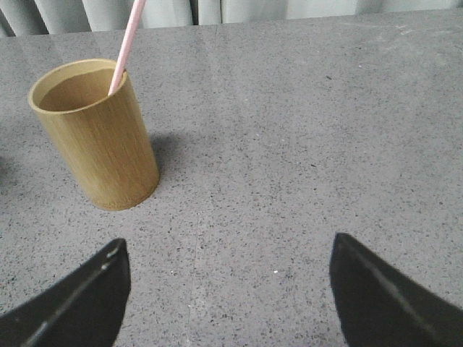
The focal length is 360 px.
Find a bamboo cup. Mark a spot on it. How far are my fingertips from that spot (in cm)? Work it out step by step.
Where the fingertips would meet: at (238, 262), depth ≈ 11.7 cm
Bamboo cup: at (97, 130), depth ≈ 28.7 cm
Ahead = object depth − fingertip depth = 28.7 − 11.7 = 17.0 cm
Right of the fingertips ≈ -10.9 cm
Down from the fingertips ≈ -6.0 cm
Total distance = √(ahead² + right² + down²) = √(17.0² + (-10.9)² + (-6.0)²) = 21.1 cm
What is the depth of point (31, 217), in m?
0.367
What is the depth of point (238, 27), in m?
0.626
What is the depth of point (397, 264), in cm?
30.2
